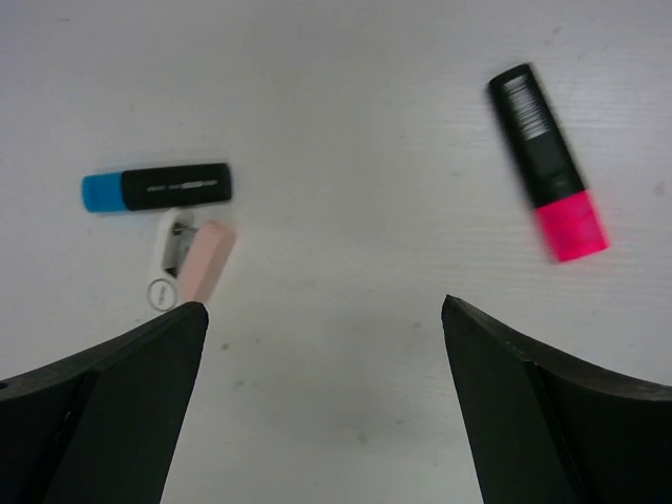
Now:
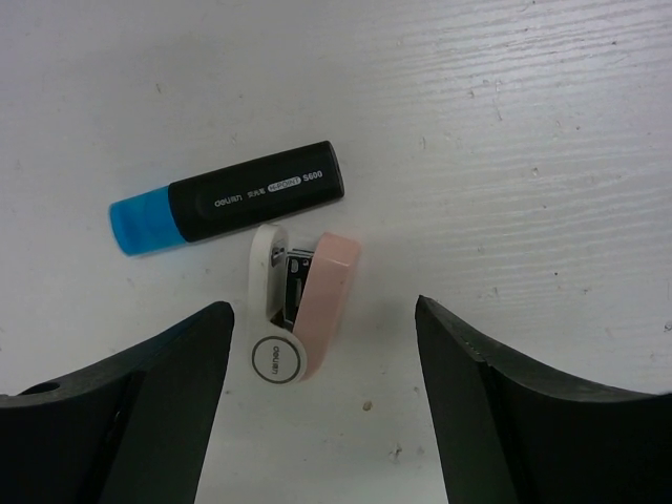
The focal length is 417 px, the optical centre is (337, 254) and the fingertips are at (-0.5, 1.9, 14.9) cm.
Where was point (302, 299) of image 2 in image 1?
[185, 259]
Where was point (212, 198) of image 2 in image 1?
[146, 185]
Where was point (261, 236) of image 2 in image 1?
[168, 214]
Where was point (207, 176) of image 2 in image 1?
[146, 171]
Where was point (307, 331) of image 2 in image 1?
[185, 281]
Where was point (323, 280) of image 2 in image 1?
[201, 250]
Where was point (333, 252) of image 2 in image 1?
[211, 233]
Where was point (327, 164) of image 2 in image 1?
[220, 177]
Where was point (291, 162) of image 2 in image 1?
[199, 171]
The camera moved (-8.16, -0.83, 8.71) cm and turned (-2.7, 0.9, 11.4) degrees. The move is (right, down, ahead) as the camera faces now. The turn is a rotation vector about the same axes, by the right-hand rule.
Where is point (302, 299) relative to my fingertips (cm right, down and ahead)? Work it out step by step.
Same point in image 1: (185, 259)
Lens distortion: small
With the camera's turn undone = (185, 259) rotated by (2.7, -0.9, -11.4) degrees = (180, 270)
Disparity in x = 180 - 302 = -122 px
Pixels from centre = 180 - 337 = -157 px
Depth = (focal length * move right - pixels from centre * move ahead) / disparity = (417 * (-8.16) - (-157) * 8.71) / (-122) = (-3402.72 - (-1367.47)) / (-122) = -2035.25 / (-122) = 16.7 cm
Right of the camera = (x - centre x) * depth / focal length = (302 - 337) * 16.7 / 417 = -1.4 cm
Down from the camera = (y - centre y) * depth / focal length = (299 - 254) * 16.7 / 417 = 1.8 cm
Offset = (right, down, depth) - fingertips = (-1.4, 1.8, 16.7) - (-0.5, 1.9, 14.9) = (-0.9, -0.1, 1.8) cm
Would the fingertips close on that exact spot? maybe
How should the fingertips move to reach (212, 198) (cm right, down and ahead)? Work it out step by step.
Same point in image 1: (146, 185)
Lens distortion: small
With the camera's turn undone = (146, 185) rotated by (2.7, -0.9, -11.4) degrees = (125, 205)
Disparity in x = 125 - 212 = -87 px
Pixels from centre = 125 - 337 = -212 px
Depth = (focal length * move right - pixels from centre * move ahead) / disparity = (417 * (-8.16) - (-212) * 8.71) / (-87) = (-3402.72 - (-1846.52)) / (-87) = -1556.2 / (-87) = 17.9 cm
Right of the camera = (x - centre x) * depth / focal length = (212 - 337) * 17.9 / 417 = -5.4 cm
Down from the camera = (y - centre y) * depth / focal length = (198 - 254) * 17.9 / 417 = -2.4 cm
Offset = (right, down, depth) - fingertips = (-5.4, -2.4, 17.9) - (-0.5, 1.9, 14.9) = (-4.9, -4.3, 3.0) cm
Would the fingertips close on that exact spot? no
